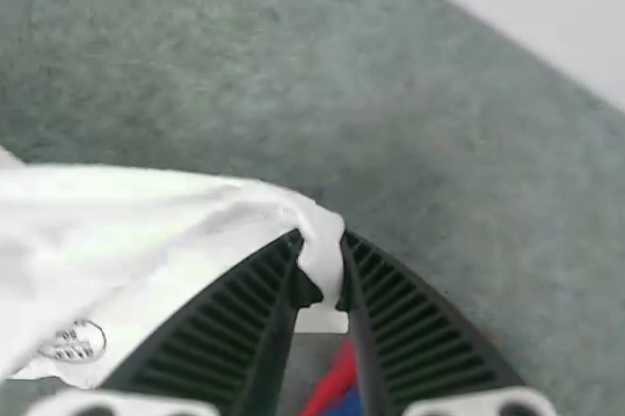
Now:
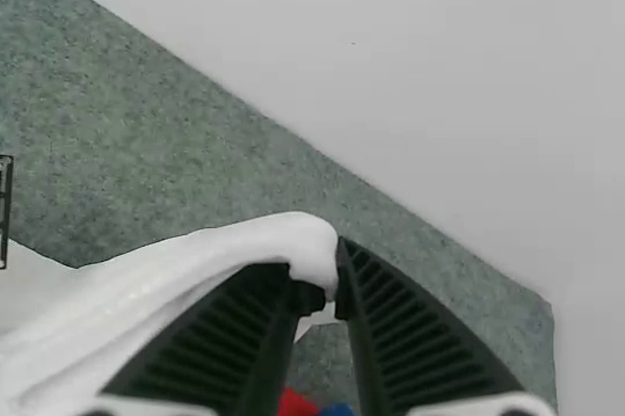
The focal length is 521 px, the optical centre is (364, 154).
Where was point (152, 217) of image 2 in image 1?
[221, 89]
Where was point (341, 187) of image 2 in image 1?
[458, 37]
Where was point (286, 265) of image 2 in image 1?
moved
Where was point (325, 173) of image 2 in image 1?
[438, 19]
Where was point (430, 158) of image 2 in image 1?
out of view
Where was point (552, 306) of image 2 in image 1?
out of view
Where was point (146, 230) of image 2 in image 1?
[214, 106]
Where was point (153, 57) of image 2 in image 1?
out of view
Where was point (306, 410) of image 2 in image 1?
hidden
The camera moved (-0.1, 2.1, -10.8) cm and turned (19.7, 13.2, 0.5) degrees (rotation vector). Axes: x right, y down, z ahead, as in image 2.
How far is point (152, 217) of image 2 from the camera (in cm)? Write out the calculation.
Match in image 1: (221, 89)
Lens distortion: small
With the camera's turn undone = (221, 89) rotated by (-19.7, -13.2, -0.5) degrees = (76, 276)
Shift in x = 76 - 152 = -76 px
Pixels from centre = 76 - 364 = -288 px
Depth = (focal length * move right - pixels from centre * move ahead) / shift = (521 * (-0.1) - (-288) * (-10.8)) / (-76) = (-52.1 - 3110.4) / (-76) = -3162.5 / (-76) = 41.6 cm
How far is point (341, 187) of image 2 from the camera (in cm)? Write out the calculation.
Match in image 1: (458, 37)
Lens distortion: small
With the camera's turn undone = (458, 37) rotated by (-19.7, -13.2, -0.5) degrees = (335, 219)
Shift in y = 219 - 187 = 32 px
Pixels from centre = 219 - 154 = 65 px
Depth = (focal length * move down - pixels from centre * move ahead) / shift = (521 * 2.1 - 65 * (-10.8)) / 32 = (1094.1 - (-702)) / 32 = 1796.1 / 32 = 56.1 cm
